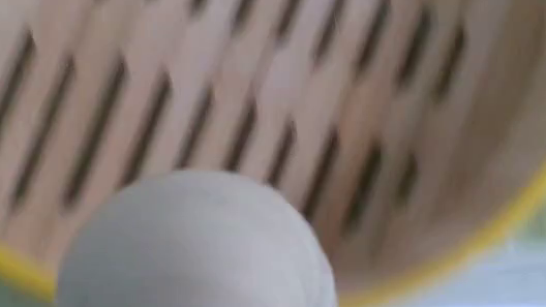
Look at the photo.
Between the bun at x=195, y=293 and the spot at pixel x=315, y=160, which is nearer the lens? the bun at x=195, y=293
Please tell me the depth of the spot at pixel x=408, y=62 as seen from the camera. about 11.9 inches
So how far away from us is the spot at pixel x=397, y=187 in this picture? about 11.5 inches
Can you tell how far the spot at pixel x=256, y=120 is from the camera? about 11.1 inches
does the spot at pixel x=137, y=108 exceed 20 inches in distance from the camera no
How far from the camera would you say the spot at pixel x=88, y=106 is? about 10.4 inches
